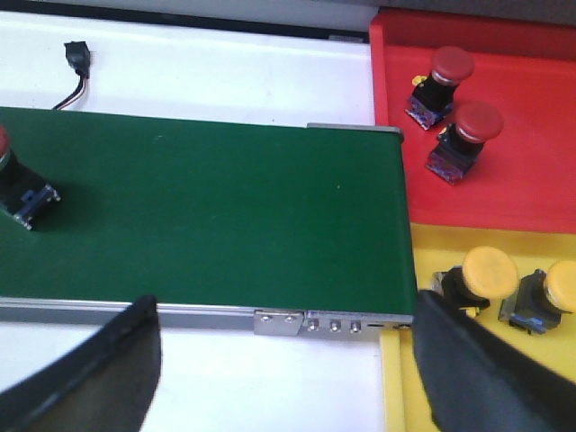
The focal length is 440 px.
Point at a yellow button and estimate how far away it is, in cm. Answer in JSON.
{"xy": [489, 270], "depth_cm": 30.0}
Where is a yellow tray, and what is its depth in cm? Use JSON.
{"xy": [441, 247], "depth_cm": 38.2}
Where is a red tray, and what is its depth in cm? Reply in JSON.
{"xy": [520, 184], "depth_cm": 41.9}
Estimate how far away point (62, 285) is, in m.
0.286
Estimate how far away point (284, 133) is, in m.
0.350
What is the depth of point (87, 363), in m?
0.080
